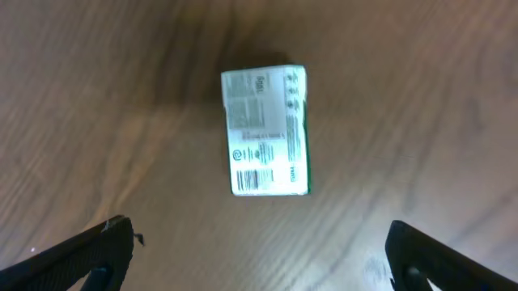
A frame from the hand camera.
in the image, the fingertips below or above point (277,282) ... above
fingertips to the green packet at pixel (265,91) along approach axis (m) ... 0.100
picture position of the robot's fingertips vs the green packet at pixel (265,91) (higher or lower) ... lower
